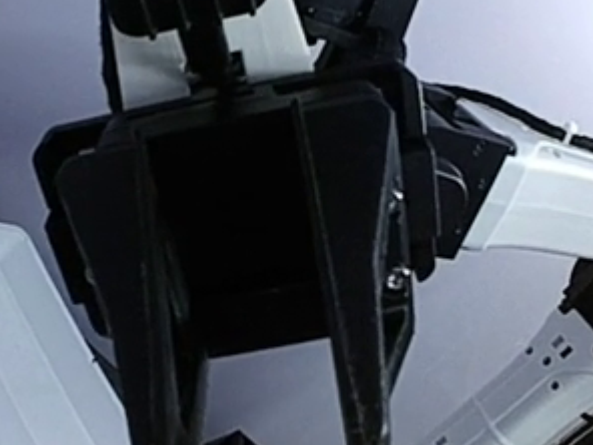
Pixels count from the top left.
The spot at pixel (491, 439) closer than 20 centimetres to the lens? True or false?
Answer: false
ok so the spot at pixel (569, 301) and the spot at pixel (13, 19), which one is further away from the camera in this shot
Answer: the spot at pixel (13, 19)
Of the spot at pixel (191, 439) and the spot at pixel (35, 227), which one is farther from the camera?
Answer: the spot at pixel (35, 227)
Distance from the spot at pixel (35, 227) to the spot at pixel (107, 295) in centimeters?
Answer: 55.6 centimetres
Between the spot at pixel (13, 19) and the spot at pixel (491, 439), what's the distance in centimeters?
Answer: 53.4 centimetres
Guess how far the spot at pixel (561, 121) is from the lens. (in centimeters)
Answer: 63.0 centimetres
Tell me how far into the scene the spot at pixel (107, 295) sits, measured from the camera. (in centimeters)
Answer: 12.6 centimetres
